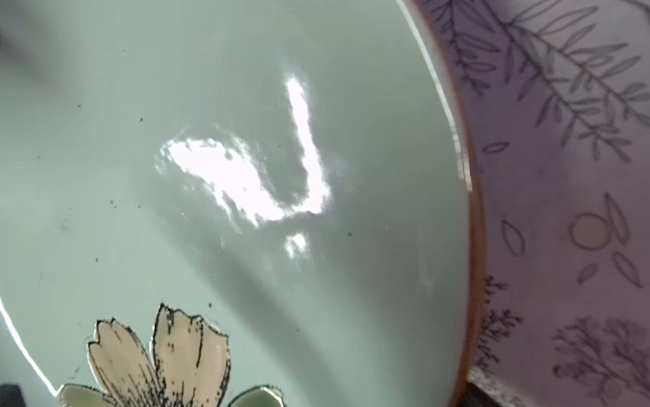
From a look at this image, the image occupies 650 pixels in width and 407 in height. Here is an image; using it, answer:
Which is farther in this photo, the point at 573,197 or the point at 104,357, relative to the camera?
the point at 104,357

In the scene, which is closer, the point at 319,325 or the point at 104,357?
the point at 319,325

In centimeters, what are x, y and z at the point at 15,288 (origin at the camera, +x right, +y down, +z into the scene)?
(-11.9, 3.1, 14.9)

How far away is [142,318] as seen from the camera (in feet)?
0.453

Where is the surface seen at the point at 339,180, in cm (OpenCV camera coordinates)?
(0.2, -0.6, 10.7)

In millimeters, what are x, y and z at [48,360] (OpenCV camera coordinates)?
(-105, 56, 152)

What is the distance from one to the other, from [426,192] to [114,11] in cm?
9.5

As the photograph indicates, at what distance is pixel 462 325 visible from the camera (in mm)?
98

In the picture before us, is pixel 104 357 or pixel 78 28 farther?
pixel 104 357

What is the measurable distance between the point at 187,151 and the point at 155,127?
0.013 meters

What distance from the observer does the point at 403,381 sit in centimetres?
10.6

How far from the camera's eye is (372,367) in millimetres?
111

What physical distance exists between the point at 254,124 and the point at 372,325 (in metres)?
0.054

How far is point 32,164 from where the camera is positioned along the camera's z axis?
13.6cm

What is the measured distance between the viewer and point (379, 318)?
0.357 feet

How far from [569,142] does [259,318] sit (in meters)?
0.085

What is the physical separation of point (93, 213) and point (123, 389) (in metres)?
0.060

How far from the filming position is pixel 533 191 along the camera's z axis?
10.9 cm

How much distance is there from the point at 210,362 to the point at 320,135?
7.6 cm

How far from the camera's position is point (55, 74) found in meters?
0.125

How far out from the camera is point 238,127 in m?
0.113
